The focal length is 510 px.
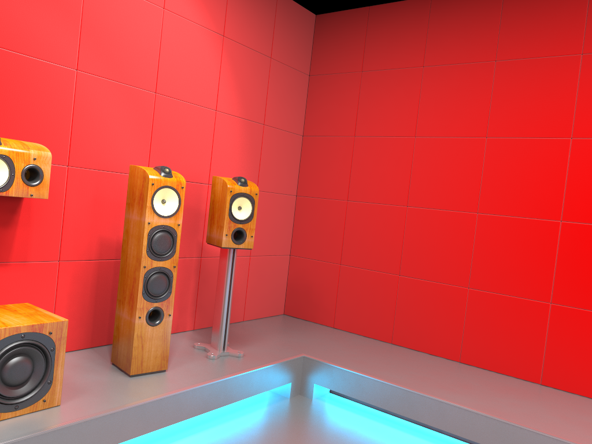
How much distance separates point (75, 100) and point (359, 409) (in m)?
2.36

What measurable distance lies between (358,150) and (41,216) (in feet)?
7.47

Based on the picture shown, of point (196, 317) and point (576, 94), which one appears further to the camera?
point (196, 317)

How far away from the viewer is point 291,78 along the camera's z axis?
4.05m

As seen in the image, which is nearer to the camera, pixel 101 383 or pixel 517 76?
pixel 101 383

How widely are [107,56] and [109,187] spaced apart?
71cm

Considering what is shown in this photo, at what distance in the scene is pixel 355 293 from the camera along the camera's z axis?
3.91 metres

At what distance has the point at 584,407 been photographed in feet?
9.17

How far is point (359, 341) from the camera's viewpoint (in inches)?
145

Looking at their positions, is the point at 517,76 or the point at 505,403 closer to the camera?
the point at 505,403

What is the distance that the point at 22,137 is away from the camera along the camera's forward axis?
248cm

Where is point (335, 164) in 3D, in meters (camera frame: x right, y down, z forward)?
(0.31, -0.46, 4.06)

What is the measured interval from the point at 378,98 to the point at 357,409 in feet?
7.23

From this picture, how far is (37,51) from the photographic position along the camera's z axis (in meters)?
2.49

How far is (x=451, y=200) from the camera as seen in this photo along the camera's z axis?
349 centimetres

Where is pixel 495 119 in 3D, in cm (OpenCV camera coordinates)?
(130, -66, 333)

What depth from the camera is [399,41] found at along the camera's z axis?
3.76 meters

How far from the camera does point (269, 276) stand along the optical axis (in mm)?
4104

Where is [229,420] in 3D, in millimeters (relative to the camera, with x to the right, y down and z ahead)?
(-356, 1056, 2735)

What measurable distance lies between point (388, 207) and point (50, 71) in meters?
2.35

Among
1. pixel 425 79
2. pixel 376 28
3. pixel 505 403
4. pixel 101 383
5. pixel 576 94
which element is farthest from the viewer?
pixel 376 28

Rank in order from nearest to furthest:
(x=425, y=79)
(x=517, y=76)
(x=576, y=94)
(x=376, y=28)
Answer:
(x=576, y=94), (x=517, y=76), (x=425, y=79), (x=376, y=28)

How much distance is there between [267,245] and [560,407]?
2.24m
